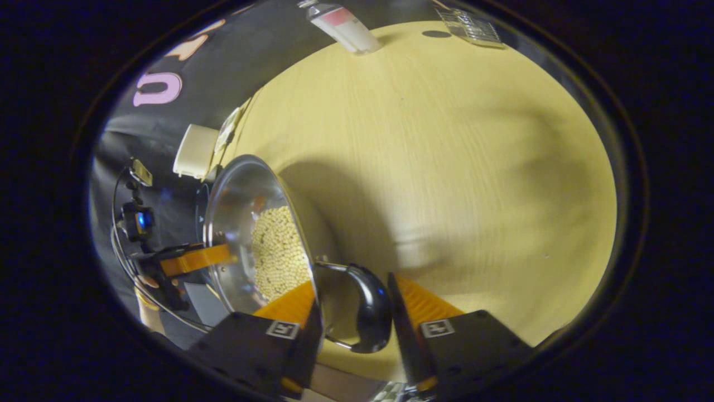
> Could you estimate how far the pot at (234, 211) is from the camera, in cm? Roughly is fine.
about 24 centimetres
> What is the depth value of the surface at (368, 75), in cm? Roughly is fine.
about 18 centimetres
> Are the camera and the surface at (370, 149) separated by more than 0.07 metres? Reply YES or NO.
YES
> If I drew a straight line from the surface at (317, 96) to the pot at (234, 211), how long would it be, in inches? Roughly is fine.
about 10 inches
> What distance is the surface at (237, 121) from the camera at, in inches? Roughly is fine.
about 16 inches
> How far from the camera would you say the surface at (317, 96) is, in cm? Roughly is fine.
about 23 centimetres
